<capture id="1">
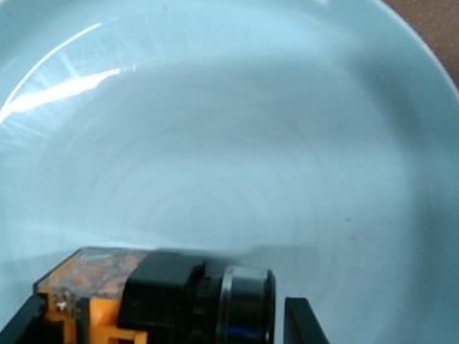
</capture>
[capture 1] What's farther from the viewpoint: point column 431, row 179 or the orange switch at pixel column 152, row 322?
Point column 431, row 179 is more distant.

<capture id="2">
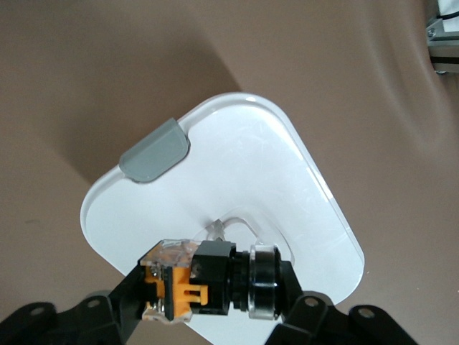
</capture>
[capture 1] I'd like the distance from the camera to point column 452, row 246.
Roughly 154 mm.

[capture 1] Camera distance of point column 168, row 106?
It's about 148 mm away.

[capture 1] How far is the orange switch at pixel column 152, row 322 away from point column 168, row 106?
That's roughly 65 mm.

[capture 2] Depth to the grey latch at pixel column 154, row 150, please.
The grey latch at pixel column 154, row 150 sits about 244 mm away.

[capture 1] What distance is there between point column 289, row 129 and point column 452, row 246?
About 64 mm.

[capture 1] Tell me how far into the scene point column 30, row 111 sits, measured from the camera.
Around 145 mm.

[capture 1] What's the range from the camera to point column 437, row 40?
That's 158 mm.

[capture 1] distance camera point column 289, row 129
Depth: 151 mm.

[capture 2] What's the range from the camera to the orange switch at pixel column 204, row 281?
I'd estimate 126 mm.

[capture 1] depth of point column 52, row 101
Close to 145 mm.

